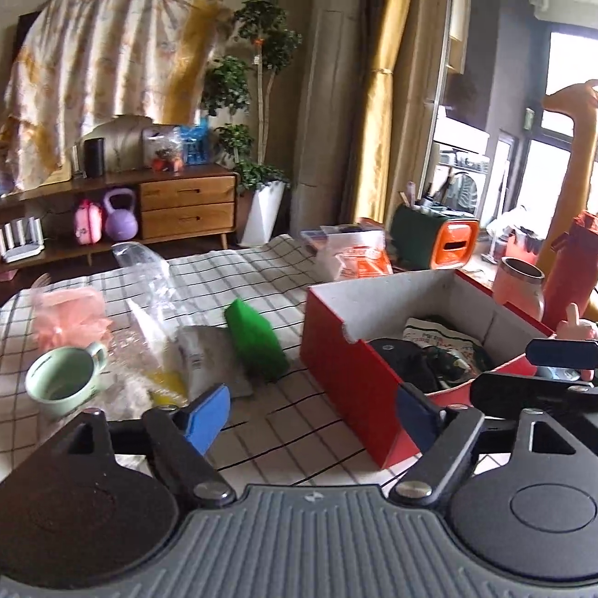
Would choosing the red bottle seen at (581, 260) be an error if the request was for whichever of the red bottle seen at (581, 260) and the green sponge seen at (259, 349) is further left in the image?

yes

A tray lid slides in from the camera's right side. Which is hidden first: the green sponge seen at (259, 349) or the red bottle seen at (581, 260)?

the red bottle

